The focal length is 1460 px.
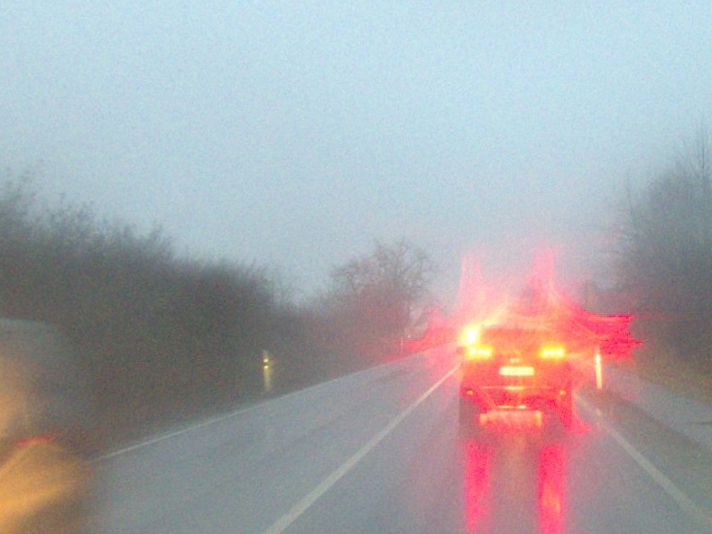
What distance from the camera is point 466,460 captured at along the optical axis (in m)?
21.2

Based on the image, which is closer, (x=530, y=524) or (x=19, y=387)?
(x=19, y=387)

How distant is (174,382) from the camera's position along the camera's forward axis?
4082 cm

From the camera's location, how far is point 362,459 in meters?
17.1

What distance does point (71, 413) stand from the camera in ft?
28.2

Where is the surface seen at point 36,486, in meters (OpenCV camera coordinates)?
(-1.76, 1.17, 8.35)

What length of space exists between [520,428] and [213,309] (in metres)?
29.9

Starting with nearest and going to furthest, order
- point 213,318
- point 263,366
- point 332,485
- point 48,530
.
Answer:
point 48,530
point 332,485
point 263,366
point 213,318

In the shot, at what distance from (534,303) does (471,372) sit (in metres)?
1.34

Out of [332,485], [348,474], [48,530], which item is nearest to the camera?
[48,530]

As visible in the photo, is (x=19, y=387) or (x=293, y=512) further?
(x=293, y=512)

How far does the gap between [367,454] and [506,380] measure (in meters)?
4.10

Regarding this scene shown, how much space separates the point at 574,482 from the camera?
21.1 meters

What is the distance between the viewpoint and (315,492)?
42.5ft

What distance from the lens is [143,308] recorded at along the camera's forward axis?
5065cm

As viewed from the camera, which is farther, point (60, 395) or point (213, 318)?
point (213, 318)

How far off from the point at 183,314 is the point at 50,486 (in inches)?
1663

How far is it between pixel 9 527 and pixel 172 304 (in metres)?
42.9

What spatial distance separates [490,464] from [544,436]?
34.7 inches

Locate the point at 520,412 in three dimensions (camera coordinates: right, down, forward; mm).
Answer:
(2419, 2053, 21389)

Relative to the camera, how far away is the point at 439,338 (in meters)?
21.3

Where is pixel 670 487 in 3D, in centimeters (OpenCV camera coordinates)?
(307, 207, 1402)

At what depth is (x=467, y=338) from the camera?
21344 mm
